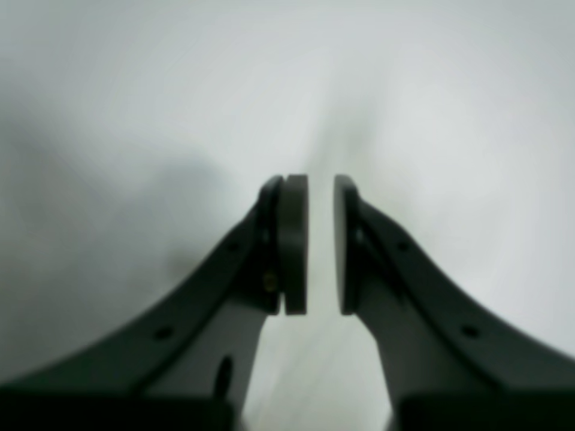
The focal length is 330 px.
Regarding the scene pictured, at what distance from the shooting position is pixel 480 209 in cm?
23.2

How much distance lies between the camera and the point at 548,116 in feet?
0.815

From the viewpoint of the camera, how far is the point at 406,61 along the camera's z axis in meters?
0.250

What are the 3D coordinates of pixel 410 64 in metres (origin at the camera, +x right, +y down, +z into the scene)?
(0.097, -0.119, 0.250)

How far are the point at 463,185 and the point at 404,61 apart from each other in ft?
0.353

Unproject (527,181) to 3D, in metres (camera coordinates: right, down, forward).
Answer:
(0.187, -0.026, 0.237)

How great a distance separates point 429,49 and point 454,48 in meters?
0.022

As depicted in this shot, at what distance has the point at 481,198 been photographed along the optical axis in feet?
0.765

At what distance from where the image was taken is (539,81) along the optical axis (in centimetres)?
25.4

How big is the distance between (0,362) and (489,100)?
1.223 feet

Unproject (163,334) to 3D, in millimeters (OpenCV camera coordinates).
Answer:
(-22, 21, 61)

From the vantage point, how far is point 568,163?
0.793ft

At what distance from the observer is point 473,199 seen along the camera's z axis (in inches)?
9.17

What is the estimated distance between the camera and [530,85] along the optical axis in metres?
0.253

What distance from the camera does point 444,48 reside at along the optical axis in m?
0.254
